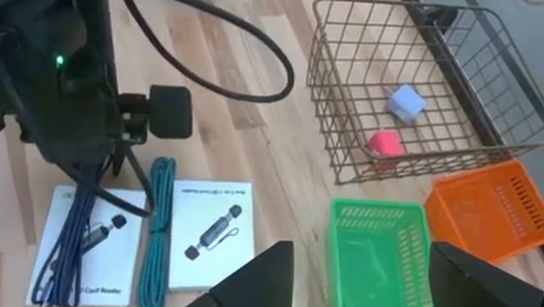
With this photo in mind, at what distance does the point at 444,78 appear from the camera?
2.143ft

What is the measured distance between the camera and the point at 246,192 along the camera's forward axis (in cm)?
47.1

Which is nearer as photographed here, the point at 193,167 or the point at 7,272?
the point at 7,272

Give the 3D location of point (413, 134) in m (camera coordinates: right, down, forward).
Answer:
(0.204, -0.028, 0.584)

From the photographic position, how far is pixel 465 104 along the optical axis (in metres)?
0.63

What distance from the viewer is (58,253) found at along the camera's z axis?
39.6 centimetres

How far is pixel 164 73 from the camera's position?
1.809 ft

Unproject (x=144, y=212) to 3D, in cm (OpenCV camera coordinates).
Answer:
(-12.0, 5.7, 41.2)

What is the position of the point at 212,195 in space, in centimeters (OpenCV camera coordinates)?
(-6.3, 4.7, 46.2)

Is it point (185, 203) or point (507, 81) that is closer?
point (185, 203)

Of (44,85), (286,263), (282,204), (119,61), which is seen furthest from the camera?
(119,61)

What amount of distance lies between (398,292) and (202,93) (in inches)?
13.45

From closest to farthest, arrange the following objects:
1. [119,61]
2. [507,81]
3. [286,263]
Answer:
[286,263] < [119,61] < [507,81]

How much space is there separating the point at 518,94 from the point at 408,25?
1.65 meters

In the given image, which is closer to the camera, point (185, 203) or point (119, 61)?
point (185, 203)

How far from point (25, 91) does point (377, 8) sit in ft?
1.88

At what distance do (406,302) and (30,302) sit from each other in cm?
37.1

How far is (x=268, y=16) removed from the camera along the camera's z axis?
64.2 cm

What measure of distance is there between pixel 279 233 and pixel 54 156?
0.773 feet

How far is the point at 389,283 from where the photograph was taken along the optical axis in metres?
0.46

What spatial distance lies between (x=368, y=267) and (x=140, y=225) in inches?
9.92

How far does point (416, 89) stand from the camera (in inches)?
24.61

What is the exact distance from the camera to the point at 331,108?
0.58 metres
